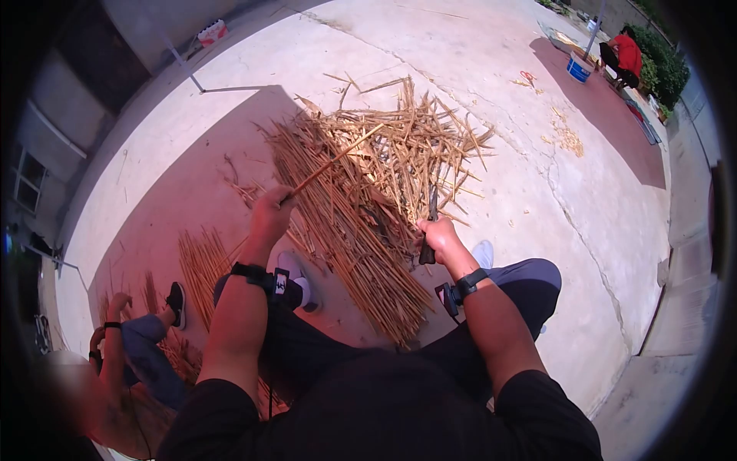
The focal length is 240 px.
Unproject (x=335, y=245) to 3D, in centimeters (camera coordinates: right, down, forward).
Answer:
(-11.8, 9.2, 85.3)

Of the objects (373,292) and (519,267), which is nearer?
(519,267)

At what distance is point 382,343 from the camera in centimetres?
78.8

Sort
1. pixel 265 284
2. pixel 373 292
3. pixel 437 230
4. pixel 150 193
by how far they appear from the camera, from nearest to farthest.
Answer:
pixel 265 284
pixel 437 230
pixel 373 292
pixel 150 193

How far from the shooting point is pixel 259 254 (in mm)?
400

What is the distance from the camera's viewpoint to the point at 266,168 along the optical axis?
42.04 inches

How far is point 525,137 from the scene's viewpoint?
1.01 metres

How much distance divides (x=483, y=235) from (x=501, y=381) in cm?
71.9

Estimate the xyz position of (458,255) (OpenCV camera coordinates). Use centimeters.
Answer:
(17.4, 6.7, 42.5)

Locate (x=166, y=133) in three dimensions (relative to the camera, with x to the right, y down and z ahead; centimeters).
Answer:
(-170.2, -73.6, 135.0)

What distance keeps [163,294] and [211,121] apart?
1141mm

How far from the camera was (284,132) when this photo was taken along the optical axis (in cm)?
105.9

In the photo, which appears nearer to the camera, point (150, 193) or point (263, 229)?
point (263, 229)

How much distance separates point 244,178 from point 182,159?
646 millimetres

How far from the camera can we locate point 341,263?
0.84 metres

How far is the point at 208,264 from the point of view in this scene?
92.5 cm

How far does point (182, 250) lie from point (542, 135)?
2.08 m

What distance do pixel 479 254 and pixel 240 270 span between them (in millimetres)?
759

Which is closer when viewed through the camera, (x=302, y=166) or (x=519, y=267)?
(x=519, y=267)

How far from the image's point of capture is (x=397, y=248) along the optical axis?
877 mm

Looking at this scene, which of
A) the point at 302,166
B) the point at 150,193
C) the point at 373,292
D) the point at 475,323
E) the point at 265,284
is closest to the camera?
the point at 475,323

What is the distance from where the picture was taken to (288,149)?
101.1 centimetres

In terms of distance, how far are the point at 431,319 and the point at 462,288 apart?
45.0 cm
